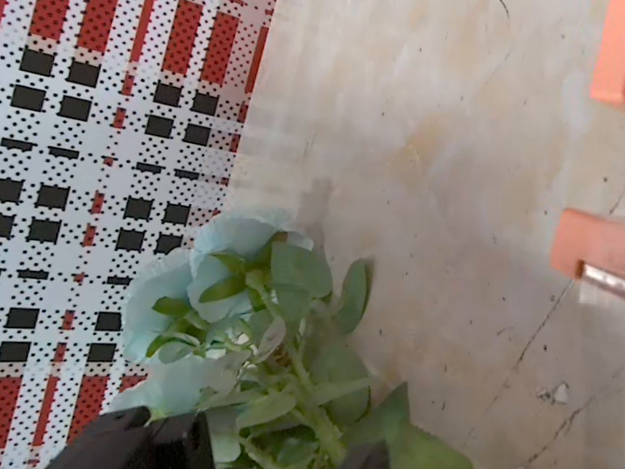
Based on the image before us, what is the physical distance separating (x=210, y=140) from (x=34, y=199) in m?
0.15

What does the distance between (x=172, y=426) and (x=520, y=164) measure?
139 millimetres

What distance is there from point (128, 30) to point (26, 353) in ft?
0.98

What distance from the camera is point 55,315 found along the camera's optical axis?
27.42 inches

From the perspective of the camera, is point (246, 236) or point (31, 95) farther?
point (31, 95)

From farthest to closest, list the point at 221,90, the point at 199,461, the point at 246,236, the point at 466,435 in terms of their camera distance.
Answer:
the point at 221,90, the point at 246,236, the point at 466,435, the point at 199,461

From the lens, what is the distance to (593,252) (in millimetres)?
107

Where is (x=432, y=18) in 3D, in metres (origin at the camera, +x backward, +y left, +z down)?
(-0.306, -0.062, -0.108)

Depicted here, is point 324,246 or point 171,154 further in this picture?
point 171,154

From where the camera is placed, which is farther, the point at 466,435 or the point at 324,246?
the point at 324,246

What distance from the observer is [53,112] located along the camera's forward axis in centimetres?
64.5

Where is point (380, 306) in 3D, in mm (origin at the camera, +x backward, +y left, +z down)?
(-315, -37, 34)

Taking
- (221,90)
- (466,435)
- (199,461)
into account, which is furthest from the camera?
(221,90)

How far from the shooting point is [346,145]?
38.8cm

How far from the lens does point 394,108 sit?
13.09 inches

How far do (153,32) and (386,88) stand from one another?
36.8 cm

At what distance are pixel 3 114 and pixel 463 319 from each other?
0.52 m

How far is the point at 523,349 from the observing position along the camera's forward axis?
207 millimetres

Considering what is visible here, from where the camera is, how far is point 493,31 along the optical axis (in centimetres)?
25.0

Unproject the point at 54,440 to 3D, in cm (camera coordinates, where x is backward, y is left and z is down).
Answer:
(-73.0, 23.0, 18.1)

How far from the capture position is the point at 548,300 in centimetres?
19.7

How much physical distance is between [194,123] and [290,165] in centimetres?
22.6

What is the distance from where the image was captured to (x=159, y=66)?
2.159 feet
